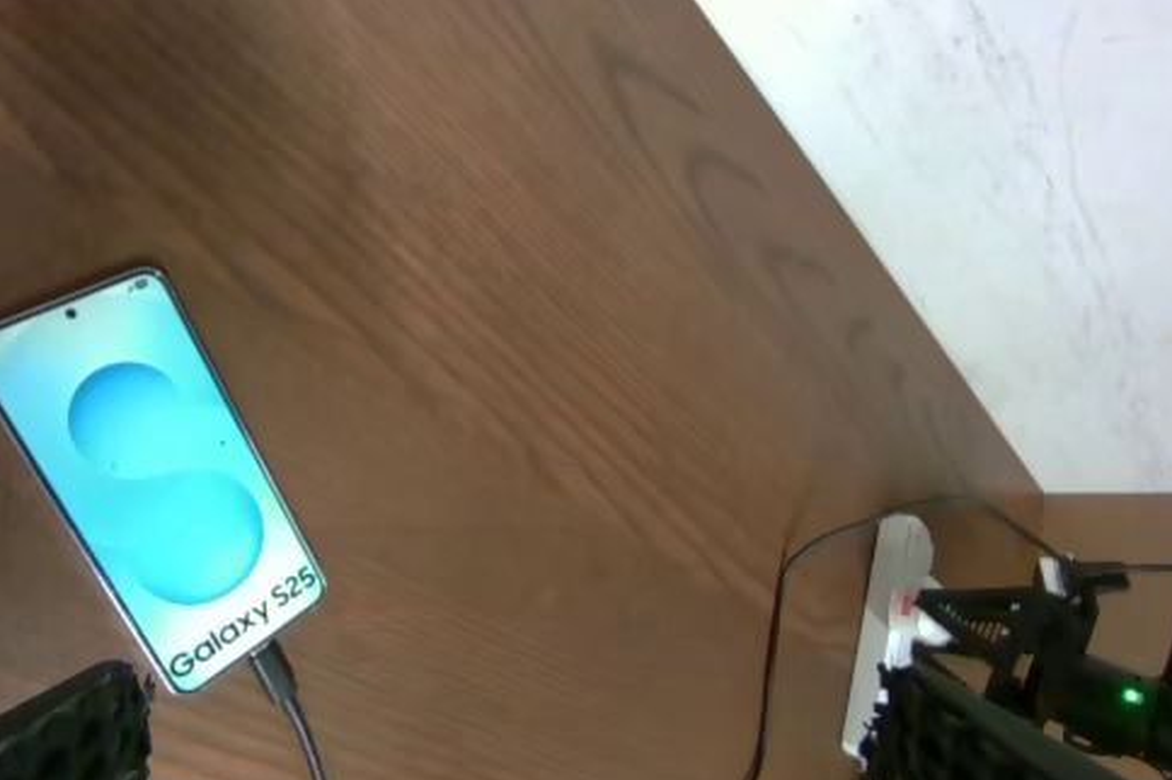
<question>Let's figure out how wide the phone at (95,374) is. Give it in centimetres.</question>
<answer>roughly 6.8 centimetres</answer>
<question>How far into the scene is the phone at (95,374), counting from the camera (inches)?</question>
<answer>About 10.5 inches from the camera.</answer>
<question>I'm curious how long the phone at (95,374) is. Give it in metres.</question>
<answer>Somewhere around 0.142 metres.</answer>
